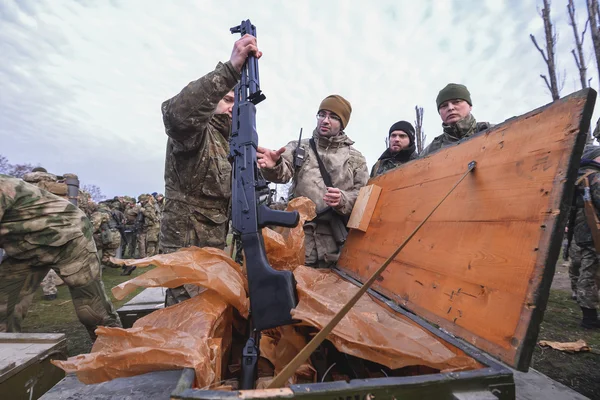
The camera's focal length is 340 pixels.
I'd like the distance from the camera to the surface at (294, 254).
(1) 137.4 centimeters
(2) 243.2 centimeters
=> 1
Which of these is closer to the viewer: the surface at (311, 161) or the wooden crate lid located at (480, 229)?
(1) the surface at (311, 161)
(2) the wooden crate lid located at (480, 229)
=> 2
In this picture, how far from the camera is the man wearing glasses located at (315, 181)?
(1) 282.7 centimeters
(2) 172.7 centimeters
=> 2
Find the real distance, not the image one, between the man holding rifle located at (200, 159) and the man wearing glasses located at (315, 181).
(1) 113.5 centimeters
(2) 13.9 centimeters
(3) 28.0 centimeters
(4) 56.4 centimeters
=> 4
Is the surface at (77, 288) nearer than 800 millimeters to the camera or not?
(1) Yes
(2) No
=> 2
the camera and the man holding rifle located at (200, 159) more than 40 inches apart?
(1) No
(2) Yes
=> 2
